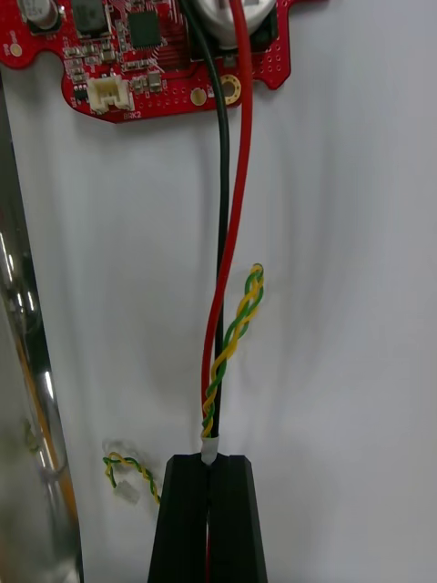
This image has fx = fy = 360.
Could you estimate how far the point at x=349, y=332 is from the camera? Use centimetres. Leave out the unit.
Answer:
10.8
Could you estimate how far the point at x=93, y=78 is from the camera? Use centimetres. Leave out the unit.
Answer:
7.8
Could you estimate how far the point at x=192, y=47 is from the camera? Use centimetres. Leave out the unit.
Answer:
7.6
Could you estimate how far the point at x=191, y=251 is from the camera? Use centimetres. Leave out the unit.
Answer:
10.1
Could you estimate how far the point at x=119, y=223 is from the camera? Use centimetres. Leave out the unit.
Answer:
9.9
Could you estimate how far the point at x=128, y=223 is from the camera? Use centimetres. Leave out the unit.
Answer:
9.9
